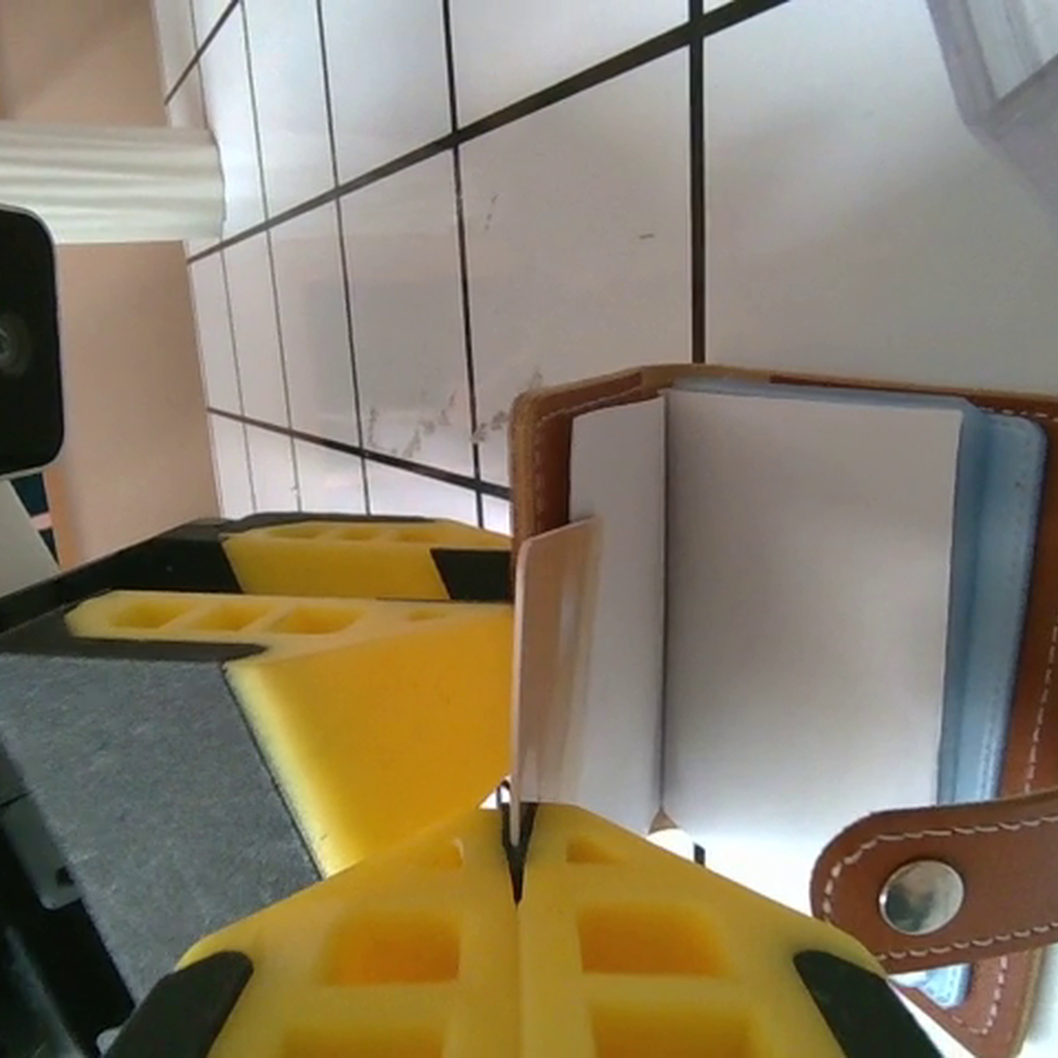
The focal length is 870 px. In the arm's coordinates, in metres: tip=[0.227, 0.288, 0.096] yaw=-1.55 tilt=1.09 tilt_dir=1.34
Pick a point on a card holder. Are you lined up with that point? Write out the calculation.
Card holder: at (1021, 865)
Where the gripper would land, going straight down: (955, 709)
Error right in the image ≈ 0.020 m
Error up in the image ≈ -0.008 m
Image right, in the arm's axes = (cos(yaw), sin(yaw)) = (cos(-1.55), sin(-1.55)) = (0.021, -1.000)
Image up, in the arm's axes = (-sin(yaw), cos(yaw)) = (1.000, 0.021)
Move = error right × image right + error up × image up = 0.020 × (0.021, -1.000) + (-0.008) × (1.000, 0.021) = (-0.008, -0.020) m
Goal = tip + move = (0.227, 0.288) + (-0.008, -0.020) = (0.219, 0.268) m
Length of the move = √((-0.008)² + (-0.020)²) = 0.022 m
Lined up (within 0.02 m)? 0.022 ≥ 0.02, so no
